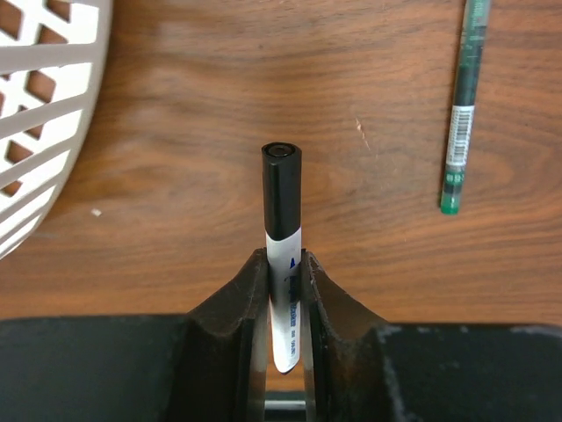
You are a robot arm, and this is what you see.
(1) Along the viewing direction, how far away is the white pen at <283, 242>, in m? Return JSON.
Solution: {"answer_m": 0.116}
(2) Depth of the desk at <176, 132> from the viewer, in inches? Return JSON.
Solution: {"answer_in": 7.3}
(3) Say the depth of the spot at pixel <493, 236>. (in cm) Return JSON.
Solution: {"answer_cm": 20.4}
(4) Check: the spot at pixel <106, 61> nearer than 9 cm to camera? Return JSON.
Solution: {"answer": false}
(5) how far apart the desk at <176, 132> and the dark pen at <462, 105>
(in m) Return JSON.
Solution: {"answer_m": 0.146}
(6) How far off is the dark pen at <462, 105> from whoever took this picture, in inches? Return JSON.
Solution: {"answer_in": 6.5}
